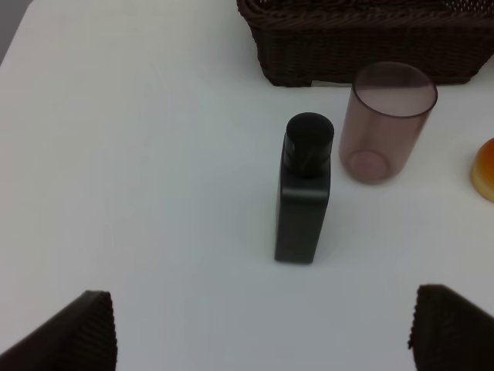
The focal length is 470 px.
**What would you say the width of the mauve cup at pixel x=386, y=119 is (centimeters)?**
6.3 centimeters

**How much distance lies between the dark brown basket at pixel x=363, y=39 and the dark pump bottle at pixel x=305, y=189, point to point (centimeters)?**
It's about 20.5 centimeters.

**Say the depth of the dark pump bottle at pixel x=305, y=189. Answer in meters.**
Somewhere near 0.313 meters.

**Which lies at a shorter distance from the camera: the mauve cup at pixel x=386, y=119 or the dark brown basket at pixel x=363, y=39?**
That would be the mauve cup.

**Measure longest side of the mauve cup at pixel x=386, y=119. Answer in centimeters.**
I'd say 10.8 centimeters.

